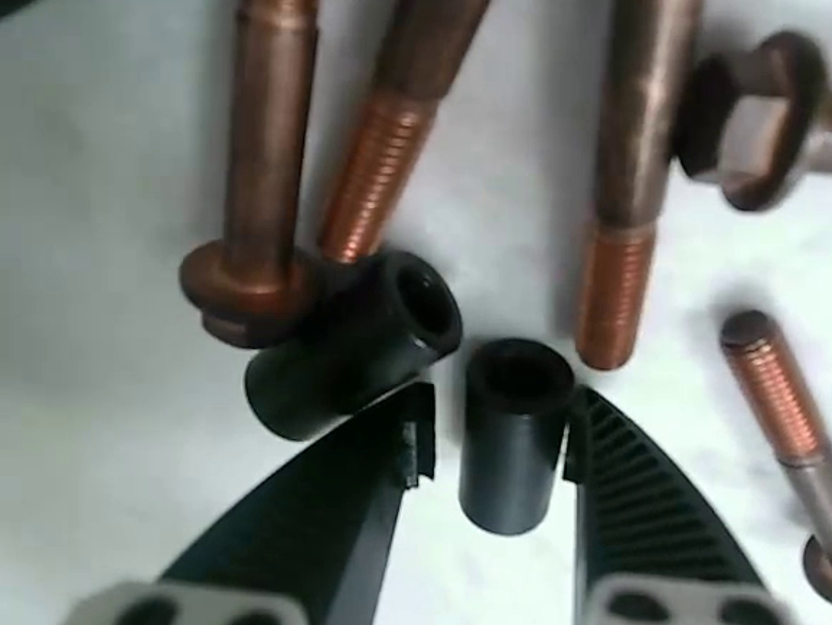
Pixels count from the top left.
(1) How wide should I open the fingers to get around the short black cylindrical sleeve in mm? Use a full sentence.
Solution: The short black cylindrical sleeve is approximately 17 millimeters in width.
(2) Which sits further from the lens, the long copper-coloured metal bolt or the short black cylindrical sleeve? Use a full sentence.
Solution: Of the pair the short black cylindrical sleeve and the long copper-coloured metal bolt, the one farther out is the short black cylindrical sleeve.
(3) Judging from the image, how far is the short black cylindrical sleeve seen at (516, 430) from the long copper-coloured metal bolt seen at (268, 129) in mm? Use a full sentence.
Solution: The vector from the short black cylindrical sleeve to the long copper-coloured metal bolt has a length of 61 millimeters.
